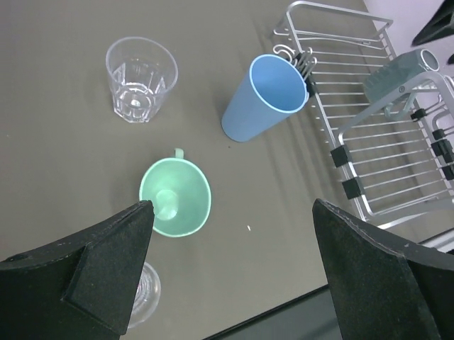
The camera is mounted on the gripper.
Edge to edge, the blue tumbler near (x=272, y=92) spans 7.9 centimeters.
At full length, the blue tumbler near (x=272, y=92) measures close to 13.1 centimeters.
